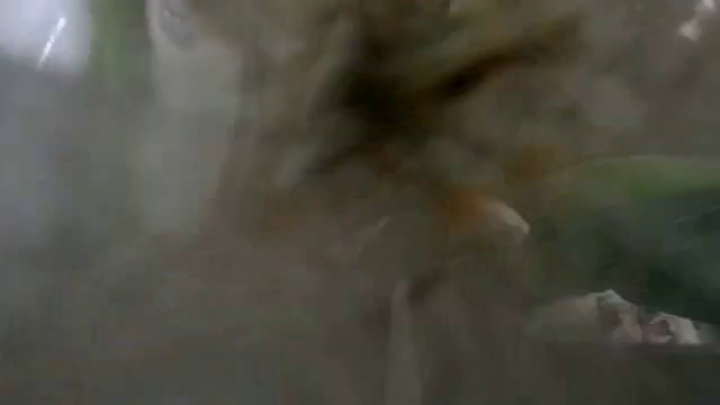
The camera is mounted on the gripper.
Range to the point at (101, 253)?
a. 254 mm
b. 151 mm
a.
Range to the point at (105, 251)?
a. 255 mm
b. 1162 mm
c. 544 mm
a.
